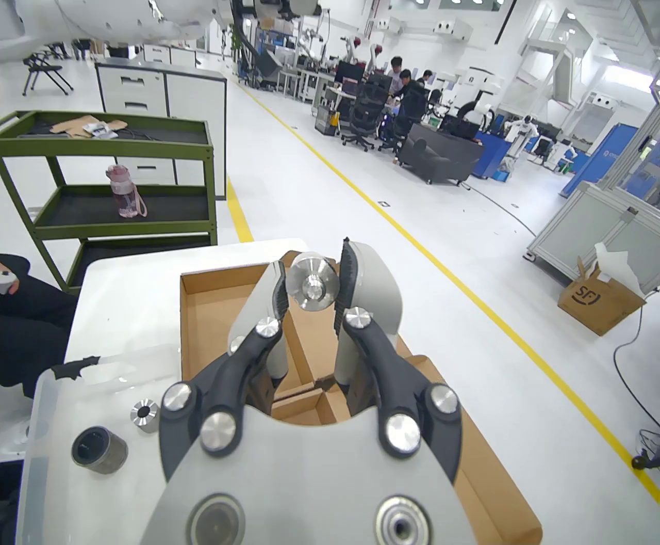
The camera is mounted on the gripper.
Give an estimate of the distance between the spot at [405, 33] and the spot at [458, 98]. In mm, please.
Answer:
3959
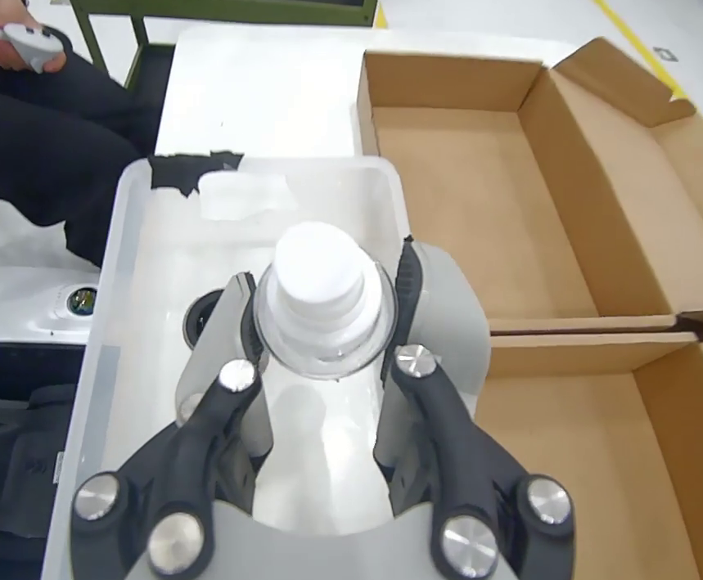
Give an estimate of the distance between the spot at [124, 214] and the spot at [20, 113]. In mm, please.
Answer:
381
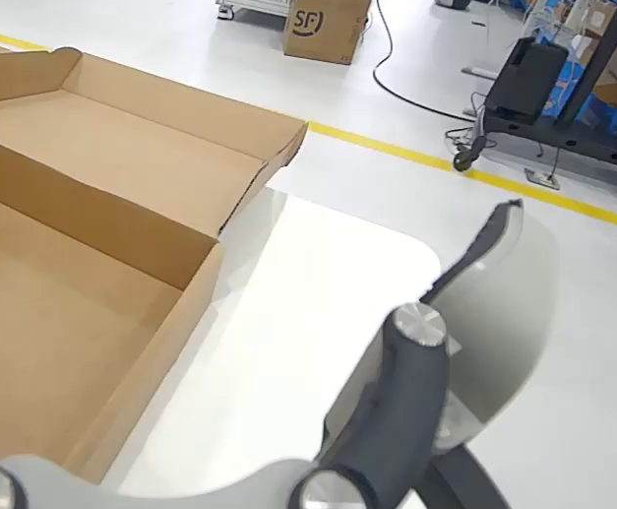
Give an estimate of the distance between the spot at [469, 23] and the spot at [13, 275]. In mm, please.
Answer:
4051
